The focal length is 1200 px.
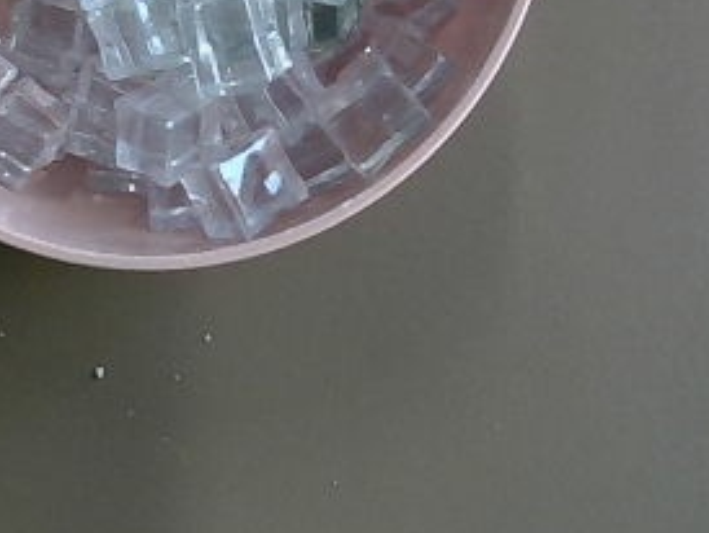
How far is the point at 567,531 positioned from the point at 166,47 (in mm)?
198

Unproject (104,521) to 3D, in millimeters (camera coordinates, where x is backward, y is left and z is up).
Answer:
(-385, 81, -83)

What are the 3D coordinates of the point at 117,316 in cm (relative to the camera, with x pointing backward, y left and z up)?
(-38.7, 7.8, -1.7)

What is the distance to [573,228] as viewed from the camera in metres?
0.39

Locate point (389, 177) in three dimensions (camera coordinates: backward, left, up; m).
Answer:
(-0.293, -0.008, 0.022)

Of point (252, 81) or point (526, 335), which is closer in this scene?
point (252, 81)

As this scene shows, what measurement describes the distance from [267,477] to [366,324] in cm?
5.9

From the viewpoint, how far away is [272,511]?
1.264 ft

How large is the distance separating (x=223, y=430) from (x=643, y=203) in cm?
15.2

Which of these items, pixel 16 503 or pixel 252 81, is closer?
pixel 252 81

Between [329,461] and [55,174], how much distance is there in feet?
0.42

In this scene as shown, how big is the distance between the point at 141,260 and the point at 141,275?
98 mm

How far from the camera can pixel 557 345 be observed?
38.7 centimetres

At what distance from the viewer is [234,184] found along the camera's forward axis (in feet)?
1.02

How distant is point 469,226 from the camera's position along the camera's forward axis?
38.9cm

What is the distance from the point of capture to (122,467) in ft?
1.26

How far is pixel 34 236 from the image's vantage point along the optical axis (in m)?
0.30

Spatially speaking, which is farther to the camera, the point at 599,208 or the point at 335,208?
the point at 599,208

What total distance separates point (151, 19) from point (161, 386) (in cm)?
13.2

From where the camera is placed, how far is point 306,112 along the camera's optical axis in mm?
315

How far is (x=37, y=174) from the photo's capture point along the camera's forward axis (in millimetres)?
337
